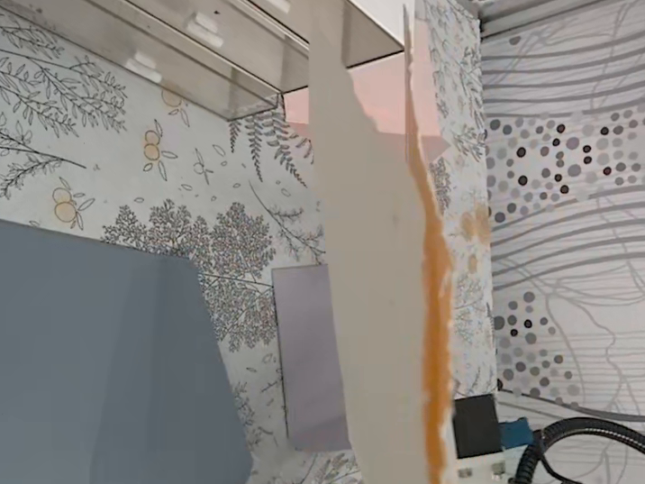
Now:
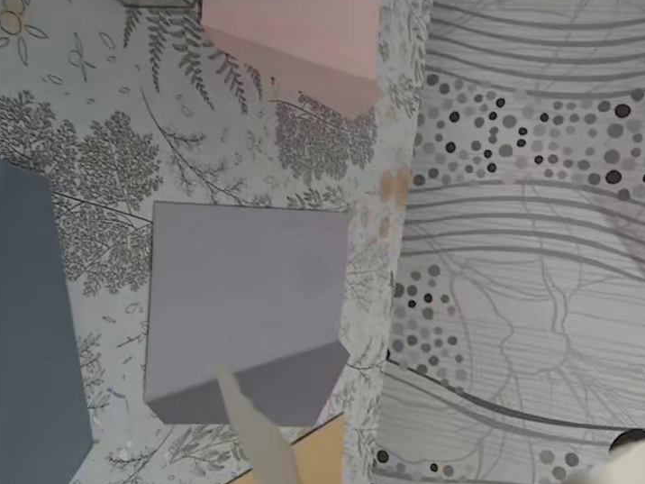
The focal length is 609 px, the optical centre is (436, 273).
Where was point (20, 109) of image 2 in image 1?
[166, 214]
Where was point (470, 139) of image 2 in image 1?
[539, 168]
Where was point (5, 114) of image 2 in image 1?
[157, 219]
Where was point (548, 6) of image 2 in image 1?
[587, 30]
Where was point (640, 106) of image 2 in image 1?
out of view
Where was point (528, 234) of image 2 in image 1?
[611, 242]
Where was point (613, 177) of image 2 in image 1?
out of view
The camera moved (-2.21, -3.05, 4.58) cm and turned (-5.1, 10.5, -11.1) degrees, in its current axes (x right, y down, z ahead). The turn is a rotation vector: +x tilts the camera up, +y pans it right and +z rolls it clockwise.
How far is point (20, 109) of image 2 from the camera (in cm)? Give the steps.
Same point in image 1: (166, 214)
Lens distortion: small, but non-square pixels can throw off triangulation
Depth by eye ≈ 27.1 cm
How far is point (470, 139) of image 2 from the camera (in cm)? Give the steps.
Same point in image 1: (539, 168)
Lens distortion: small, but non-square pixels can throw off triangulation
Depth by eye ≈ 71.7 cm
